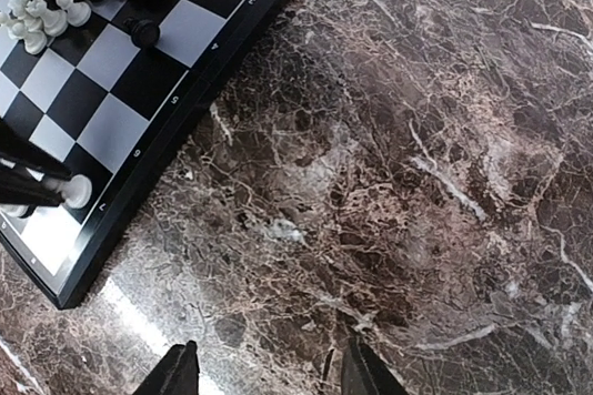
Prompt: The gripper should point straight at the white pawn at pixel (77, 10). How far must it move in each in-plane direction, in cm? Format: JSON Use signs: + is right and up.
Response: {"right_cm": -11.3, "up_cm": 8.9}

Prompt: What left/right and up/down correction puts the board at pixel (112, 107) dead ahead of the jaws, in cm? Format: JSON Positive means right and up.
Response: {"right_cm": -8.1, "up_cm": 3.7}

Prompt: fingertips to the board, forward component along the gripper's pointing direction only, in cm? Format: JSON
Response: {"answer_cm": 11.8}

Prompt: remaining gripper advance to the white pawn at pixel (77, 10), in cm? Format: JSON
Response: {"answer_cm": 14.9}

